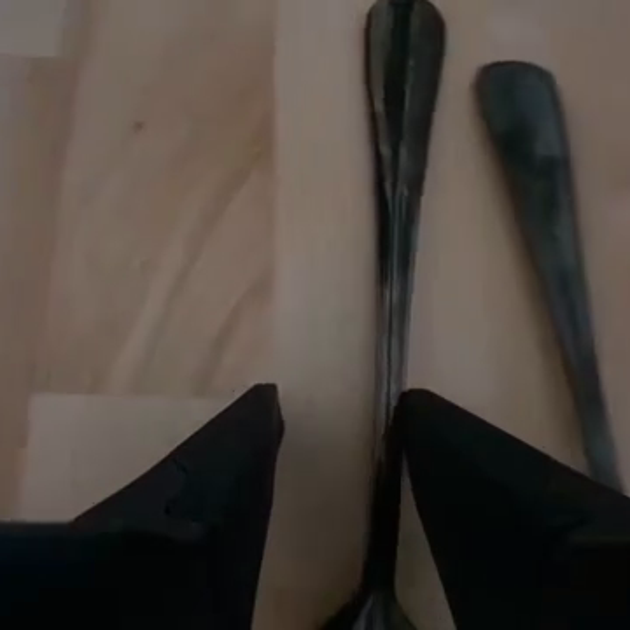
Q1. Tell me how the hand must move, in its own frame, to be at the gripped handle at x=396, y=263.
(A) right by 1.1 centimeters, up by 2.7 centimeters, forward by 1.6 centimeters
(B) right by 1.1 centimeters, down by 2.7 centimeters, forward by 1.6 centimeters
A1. (A) right by 1.1 centimeters, up by 2.7 centimeters, forward by 1.6 centimeters

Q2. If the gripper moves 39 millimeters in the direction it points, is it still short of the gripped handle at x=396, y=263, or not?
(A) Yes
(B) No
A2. (B) No

